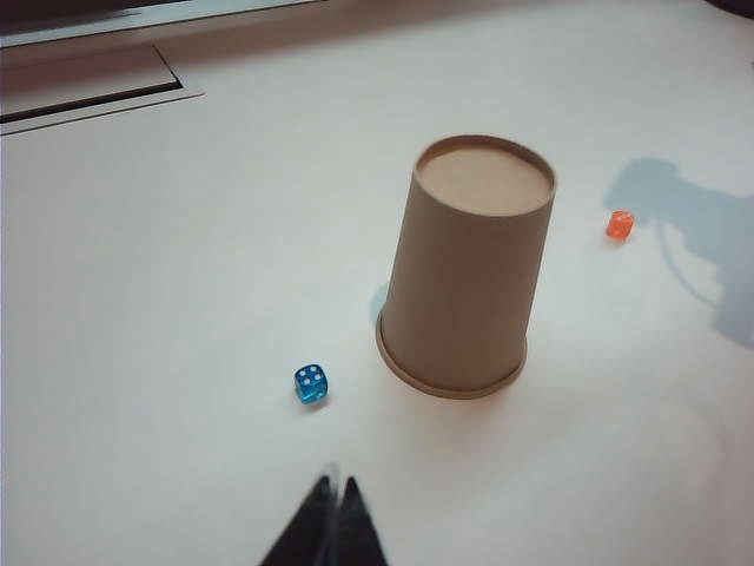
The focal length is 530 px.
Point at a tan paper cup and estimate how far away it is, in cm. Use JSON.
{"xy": [465, 271], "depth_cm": 19.4}
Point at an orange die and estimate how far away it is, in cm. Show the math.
Position in the image: (621, 225)
Opposite edges: (614, 241), (626, 210)
Apparent size = sqrt((626 - 614)^2 + (241 - 210)^2) = 33 px
True size: about 1.9 cm
Depth = focal length * true size / apparent size = 530 * 1.9 / 33 = 30.5 cm
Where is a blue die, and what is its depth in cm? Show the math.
Position in the image: (312, 384)
Opposite edges: (307, 364), (315, 402)
Apparent size = sqrt((315 - 307)^2 + (402 - 364)^2) = 39 px
True size: about 1.7 cm
Depth = focal length * true size / apparent size = 530 * 1.7 / 39 = 23.1 cm
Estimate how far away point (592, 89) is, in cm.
46.4
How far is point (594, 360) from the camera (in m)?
0.256
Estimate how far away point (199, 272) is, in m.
0.282
